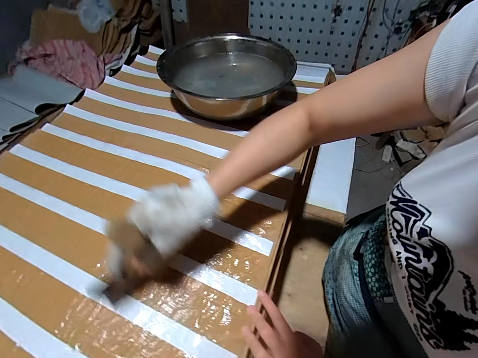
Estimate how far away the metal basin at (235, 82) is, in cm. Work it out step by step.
Edge pixels: (160, 79), (294, 57)
True size ~ 39.6 cm
Size in the image = sqrt((294 - 160)**2 + (79 - 57)**2) = 136 px
Focal length ~ 220 px
Depth = focal length * true size / size in the image = 220 * 39.6 / 136 = 64.1 cm
